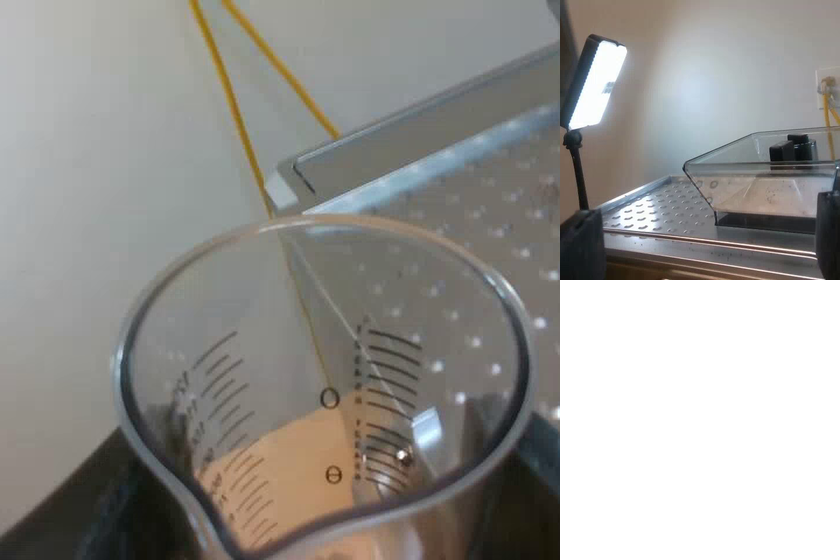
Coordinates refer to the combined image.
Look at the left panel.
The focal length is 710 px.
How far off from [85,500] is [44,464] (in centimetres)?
118.6

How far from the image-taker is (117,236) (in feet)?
3.355

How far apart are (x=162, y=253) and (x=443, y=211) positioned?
78.3cm

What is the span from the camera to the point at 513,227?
0.285 meters

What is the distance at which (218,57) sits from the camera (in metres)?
0.930

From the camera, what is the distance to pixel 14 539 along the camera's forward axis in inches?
3.12

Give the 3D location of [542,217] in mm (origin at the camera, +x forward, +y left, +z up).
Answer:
(284, -106, 25)

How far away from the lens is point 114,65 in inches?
36.06

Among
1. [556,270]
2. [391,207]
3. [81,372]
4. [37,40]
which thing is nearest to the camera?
[556,270]

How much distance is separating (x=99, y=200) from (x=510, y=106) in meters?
0.724

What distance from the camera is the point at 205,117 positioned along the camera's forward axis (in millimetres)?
977

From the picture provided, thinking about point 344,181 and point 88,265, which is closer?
point 344,181

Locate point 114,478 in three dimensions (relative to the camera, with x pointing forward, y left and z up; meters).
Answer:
(0.091, 0.021, -0.025)

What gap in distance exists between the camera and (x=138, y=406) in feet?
0.307

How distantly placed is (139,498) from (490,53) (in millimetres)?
1075

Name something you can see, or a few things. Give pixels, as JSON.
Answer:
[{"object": "measuring glass", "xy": [325, 384]}]

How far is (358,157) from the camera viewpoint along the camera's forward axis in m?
0.374

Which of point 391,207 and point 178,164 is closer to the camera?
point 391,207
